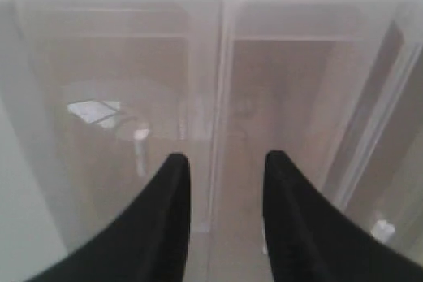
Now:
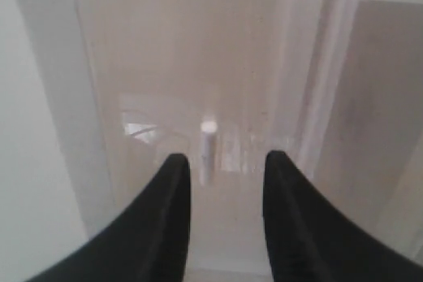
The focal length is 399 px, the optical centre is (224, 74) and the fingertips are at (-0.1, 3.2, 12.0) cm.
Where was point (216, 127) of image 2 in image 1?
[148, 131]
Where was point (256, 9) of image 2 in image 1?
[169, 49]
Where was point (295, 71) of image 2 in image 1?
[203, 88]
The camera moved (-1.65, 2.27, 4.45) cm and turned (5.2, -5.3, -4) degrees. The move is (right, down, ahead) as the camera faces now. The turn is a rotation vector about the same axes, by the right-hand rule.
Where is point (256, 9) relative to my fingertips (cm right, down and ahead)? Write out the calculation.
Same point in image 1: (169, 49)
Lens distortion: small
Corrected for the turn = (169, 49) rotated by (-5.2, 5.3, 4) degrees = (207, 83)
Parallax in y = 83 − 9 = 74 px
Pixels from centre = 83 − 74 = 9 px
Depth = (focal length × move down − pixels from centre × move ahead) ÷ parallax = (399 × 2.27 − 9 × 4.45) ÷ 74 = (905.73 − 40.05) ÷ 74 = 865.68 ÷ 74 = 11.7 cm
Right of the camera = (x − centre x) × depth ÷ focal length = (256 − 224) × 11.7 ÷ 399 = 0.9 cm
Down from the camera = (y − centre y) × depth ÷ focal length = (9 − 74) × 11.7 ÷ 399 = -1.9 cm
From the fingertips = (right, down, depth) − fingertips = (0.9, -1.9, 11.7) − (-0.1, 3.2, 12.0) = (1.0, -5.1, -0.3) cm
Between the fingers? no
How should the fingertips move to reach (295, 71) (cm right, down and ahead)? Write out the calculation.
Same point in image 1: (203, 88)
Lens distortion: small
Corrected for the turn = (203, 88) rotated by (-5.2, 5.3, 4) degrees = (238, 124)
Parallax in x = 238 − 295 = -57 px
Pixels from centre = 238 − 224 = 14 px
Depth = (focal length × move right − pixels from centre × move ahead) ÷ parallax = (399 × (-1.65) − 14 × 4.45) ÷ (-57) = (-658.35 − 62.3) ÷ (-57) = -720.65 ÷ (-57) = 12.6 cm
Right of the camera = (x − centre x) × depth ÷ focal length = (295 − 224) × 12.6 ÷ 399 = 2.2 cm
Down from the camera = (y − centre y) × depth ÷ focal length = (71 − 74) × 12.6 ÷ 399 = -0.1 cm
From the fingertips = (right, down, depth) − fingertips = (2.2, -0.1, 12.6) − (-0.1, 3.2, 12.0) = (2.3, -3.3, 0.6) cm
Between the fingers? no
